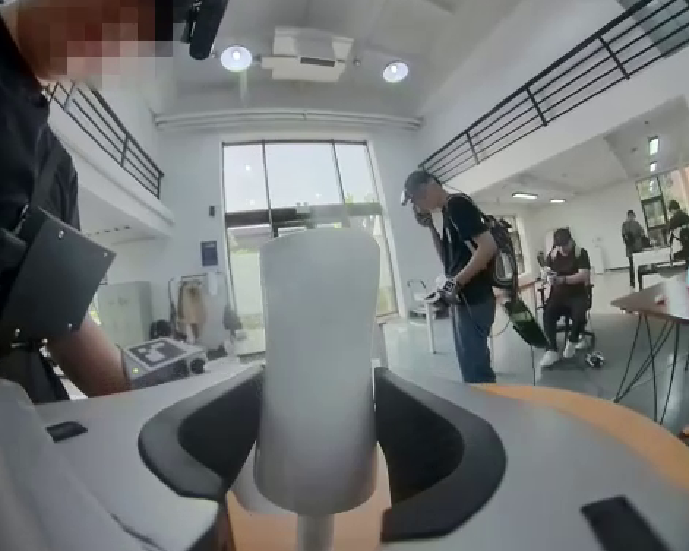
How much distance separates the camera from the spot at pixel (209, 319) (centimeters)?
451.5 cm
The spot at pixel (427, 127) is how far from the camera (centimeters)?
618.1 cm
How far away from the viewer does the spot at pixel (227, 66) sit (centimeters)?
311.8 cm
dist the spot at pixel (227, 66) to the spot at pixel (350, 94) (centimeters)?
398.1 cm
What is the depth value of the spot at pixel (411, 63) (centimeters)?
484.2 cm
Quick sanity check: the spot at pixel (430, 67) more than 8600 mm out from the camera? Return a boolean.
false
